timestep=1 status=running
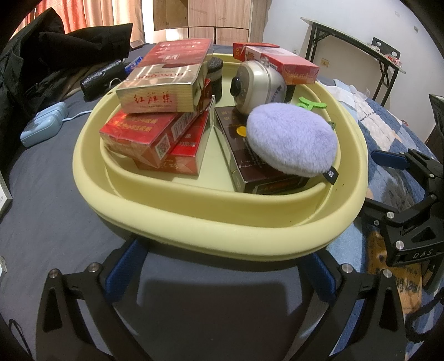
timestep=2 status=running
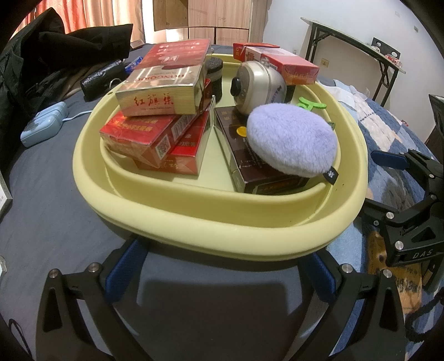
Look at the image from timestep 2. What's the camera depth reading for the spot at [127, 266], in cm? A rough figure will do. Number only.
7
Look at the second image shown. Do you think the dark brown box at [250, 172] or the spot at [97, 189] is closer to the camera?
spot at [97, 189]
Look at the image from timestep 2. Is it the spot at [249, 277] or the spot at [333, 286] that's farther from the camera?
spot at [249, 277]
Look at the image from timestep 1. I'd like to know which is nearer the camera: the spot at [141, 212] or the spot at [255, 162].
spot at [141, 212]
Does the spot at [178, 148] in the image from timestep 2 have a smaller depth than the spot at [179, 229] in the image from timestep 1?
No.
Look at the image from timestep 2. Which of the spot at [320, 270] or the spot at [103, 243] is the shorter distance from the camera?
spot at [320, 270]
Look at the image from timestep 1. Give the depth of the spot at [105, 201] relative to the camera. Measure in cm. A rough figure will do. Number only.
7
